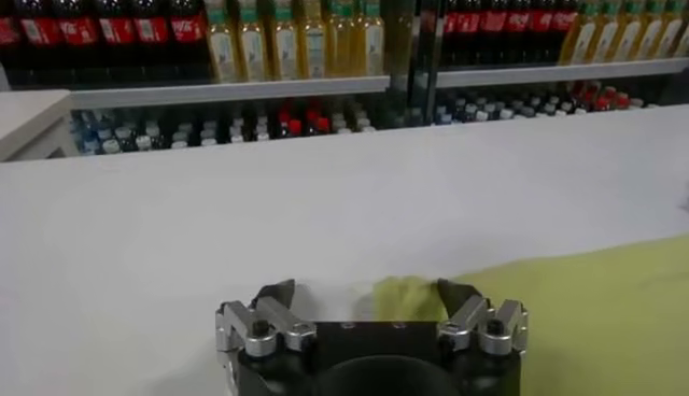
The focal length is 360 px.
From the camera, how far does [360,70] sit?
90.0 centimetres

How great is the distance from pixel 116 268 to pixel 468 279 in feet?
0.768

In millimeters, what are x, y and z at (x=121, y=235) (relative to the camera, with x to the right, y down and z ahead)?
(-168, 24, 264)

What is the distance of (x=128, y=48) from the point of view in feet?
2.513

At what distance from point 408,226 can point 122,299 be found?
200mm

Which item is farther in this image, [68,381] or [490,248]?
[490,248]

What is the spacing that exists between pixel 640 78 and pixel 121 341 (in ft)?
5.385

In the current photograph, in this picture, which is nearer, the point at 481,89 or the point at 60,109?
the point at 60,109

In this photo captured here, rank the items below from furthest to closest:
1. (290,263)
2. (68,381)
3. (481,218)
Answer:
(481,218) > (290,263) > (68,381)

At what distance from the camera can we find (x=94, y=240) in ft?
0.851

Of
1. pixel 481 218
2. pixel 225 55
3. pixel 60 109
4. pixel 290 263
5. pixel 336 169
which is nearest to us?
pixel 290 263

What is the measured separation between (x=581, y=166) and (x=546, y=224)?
0.127 m

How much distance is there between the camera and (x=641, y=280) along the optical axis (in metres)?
0.231

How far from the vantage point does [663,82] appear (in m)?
1.175

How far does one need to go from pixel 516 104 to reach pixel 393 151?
982 millimetres

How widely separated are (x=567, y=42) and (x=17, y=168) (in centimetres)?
123.5

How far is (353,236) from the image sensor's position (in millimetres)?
266

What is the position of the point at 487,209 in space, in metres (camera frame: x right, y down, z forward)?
(0.120, 0.005, 0.298)

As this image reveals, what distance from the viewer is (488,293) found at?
22.0 cm

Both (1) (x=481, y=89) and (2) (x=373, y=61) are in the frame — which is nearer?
(2) (x=373, y=61)

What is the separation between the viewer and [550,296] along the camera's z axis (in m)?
0.218

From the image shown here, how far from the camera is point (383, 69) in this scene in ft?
2.969

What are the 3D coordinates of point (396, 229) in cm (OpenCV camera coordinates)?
(4.0, 2.0, 27.4)
